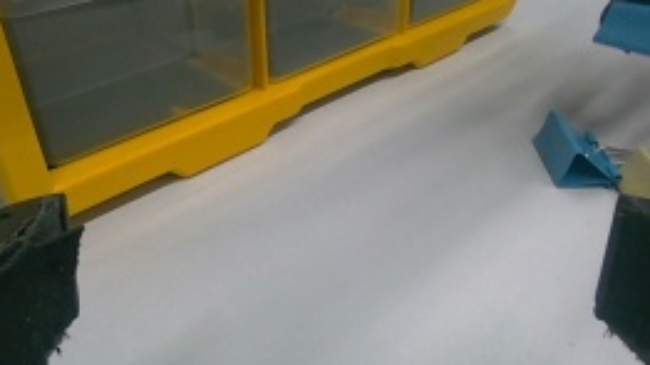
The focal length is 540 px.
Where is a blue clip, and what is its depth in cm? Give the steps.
Pixel: (579, 162)
Endpoints: (537, 137), (616, 183)
Span in the image = sqrt((616 - 537)^2 + (183 - 137)^2) = 91 px
True span: about 4.4 cm
Depth = focal length * true span / span in the image = 540 * 4.4 / 91 = 26.1 cm
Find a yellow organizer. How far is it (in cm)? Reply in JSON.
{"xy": [132, 31], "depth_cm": 22.7}
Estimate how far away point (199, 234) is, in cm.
23.2
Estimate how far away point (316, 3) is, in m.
0.29
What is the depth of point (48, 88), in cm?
21.1
